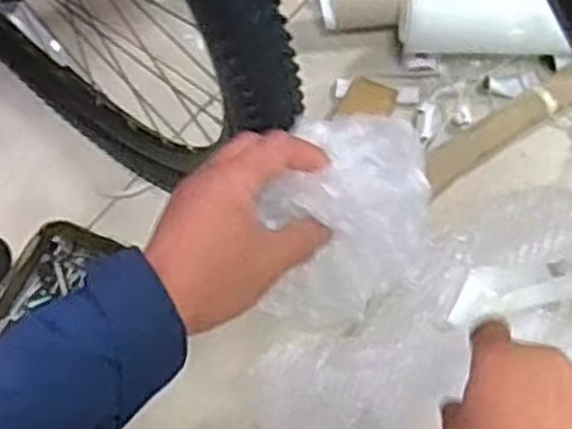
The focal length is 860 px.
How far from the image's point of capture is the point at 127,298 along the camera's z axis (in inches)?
17.61

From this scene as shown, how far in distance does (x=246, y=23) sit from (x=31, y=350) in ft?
0.71

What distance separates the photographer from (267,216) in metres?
0.53

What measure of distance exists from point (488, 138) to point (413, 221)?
18.58 inches

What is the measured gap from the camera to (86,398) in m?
0.41

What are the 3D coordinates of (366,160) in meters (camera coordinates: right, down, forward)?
(0.049, -0.033, 0.521)

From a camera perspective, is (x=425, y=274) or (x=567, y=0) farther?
(x=425, y=274)

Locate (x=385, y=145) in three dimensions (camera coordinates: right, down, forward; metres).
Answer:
(0.062, -0.043, 0.531)

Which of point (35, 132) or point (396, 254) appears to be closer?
point (396, 254)

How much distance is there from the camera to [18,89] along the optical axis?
984mm

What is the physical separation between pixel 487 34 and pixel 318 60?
0.692ft

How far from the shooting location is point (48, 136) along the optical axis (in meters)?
0.97

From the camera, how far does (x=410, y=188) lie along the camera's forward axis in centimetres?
50.6

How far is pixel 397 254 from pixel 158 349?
0.466ft

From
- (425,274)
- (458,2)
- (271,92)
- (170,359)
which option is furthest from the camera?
(458,2)

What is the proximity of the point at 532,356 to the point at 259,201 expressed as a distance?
184mm

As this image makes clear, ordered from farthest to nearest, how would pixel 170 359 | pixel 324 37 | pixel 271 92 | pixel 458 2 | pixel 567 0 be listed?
pixel 324 37
pixel 458 2
pixel 271 92
pixel 170 359
pixel 567 0

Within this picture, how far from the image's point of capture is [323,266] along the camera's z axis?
1.735ft

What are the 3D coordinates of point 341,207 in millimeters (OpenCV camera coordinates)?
(32, -4, 486)

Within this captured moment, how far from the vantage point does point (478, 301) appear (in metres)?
0.81

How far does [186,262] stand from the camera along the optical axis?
0.47 m

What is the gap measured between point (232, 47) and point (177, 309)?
0.16m

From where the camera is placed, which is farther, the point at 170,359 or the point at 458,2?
the point at 458,2
